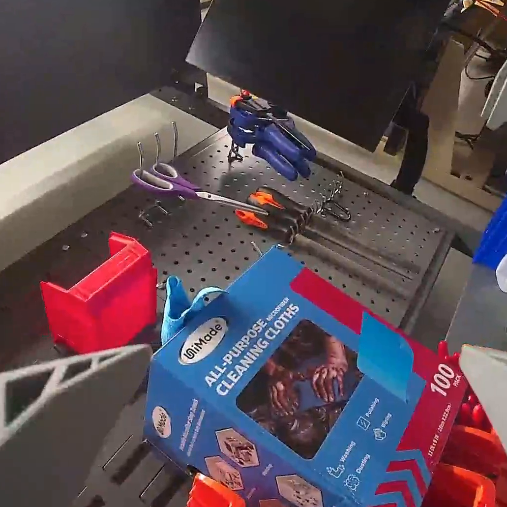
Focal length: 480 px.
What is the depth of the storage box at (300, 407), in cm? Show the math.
Physical size ≈ 23.4 cm
Edges: (180, 330), (426, 489)
Size in pixels = √((426 − 180)² + (489 − 330)²) = 293 px
Depth = focal length × physical size ÷ size in pixels = 480 × 23.4 ÷ 293 = 38.3 cm
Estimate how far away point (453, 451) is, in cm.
42.5
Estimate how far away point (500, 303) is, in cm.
75.7
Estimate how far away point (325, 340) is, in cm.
43.1
